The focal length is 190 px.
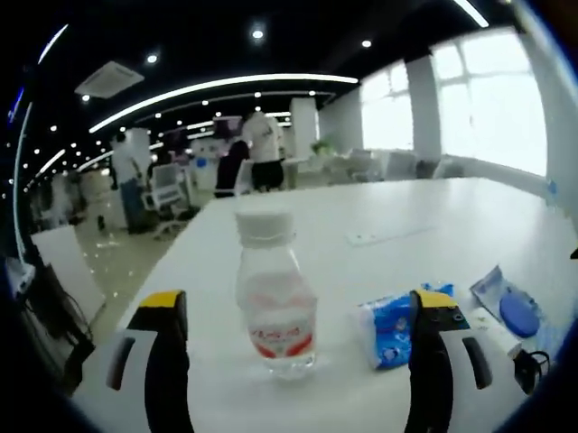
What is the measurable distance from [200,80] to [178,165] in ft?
6.669

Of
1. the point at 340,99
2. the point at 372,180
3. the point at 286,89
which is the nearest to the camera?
the point at 372,180

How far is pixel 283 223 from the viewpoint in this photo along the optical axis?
9.9 cm

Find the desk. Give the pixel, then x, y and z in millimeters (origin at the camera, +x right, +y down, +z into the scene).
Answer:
(379, 244), at (180, 70, 386)

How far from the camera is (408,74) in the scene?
2.207 m

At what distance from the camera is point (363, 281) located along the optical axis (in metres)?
0.278

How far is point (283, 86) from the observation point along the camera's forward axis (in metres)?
4.267

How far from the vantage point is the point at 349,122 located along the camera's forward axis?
4.699 metres

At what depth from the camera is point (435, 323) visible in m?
0.061

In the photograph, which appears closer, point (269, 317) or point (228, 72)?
point (269, 317)

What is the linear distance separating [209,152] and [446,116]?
4.848m

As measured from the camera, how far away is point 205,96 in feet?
12.567

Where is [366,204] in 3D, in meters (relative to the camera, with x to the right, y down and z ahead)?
(0.248, -0.026, 0.656)

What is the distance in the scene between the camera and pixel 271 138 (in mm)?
2282

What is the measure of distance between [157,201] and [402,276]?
2617 mm

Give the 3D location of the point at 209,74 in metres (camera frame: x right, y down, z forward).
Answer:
(-1.694, -2.680, 2.746)

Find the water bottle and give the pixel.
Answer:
[275,307]

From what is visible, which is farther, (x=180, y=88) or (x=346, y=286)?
(x=180, y=88)

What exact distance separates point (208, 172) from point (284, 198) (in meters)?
4.133
